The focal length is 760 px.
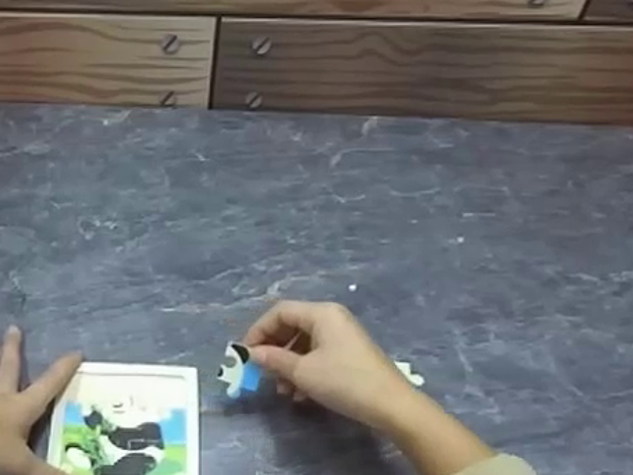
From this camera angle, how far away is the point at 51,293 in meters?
0.618

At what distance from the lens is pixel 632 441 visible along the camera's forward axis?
0.627m

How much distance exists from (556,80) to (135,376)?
1.878 ft

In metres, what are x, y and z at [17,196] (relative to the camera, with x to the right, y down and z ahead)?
(-0.285, -0.043, 0.696)

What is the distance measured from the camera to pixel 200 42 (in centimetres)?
79.9

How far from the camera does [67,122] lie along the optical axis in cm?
79.2

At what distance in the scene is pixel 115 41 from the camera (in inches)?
30.96

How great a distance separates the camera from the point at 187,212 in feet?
2.361

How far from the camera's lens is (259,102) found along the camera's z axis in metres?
0.858

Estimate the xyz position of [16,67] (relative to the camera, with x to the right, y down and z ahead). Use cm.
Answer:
(-32.2, -18.9, 79.1)

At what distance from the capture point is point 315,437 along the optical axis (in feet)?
1.860

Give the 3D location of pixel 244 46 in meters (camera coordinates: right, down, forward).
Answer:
(-0.075, -0.198, 0.811)

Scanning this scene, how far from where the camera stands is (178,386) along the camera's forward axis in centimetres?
57.0
